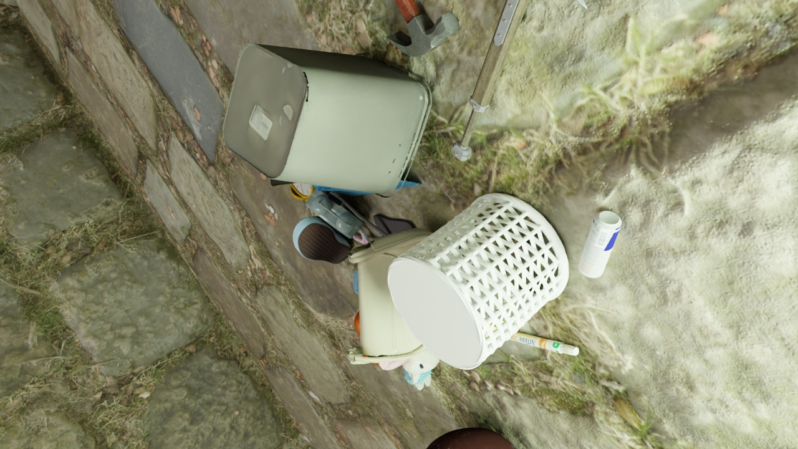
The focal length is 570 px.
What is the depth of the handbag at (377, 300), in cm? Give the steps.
Edges: (390, 234), (388, 361)
Physical size ≈ 22.5 cm
Apparent size = √((390 − 388)² + (361 − 234)²) = 127 px
Depth = focal length × physical size ÷ apparent size = 570 × 22.5 ÷ 127 = 101.0 cm
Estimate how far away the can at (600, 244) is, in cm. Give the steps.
Edges: (612, 211), (586, 277)
Physical size ≈ 8.9 cm
Apparent size = √((612 − 586)² + (277 − 211)²) = 71 px
Depth = focal length × physical size ÷ apparent size = 570 × 8.9 ÷ 71 = 71.5 cm
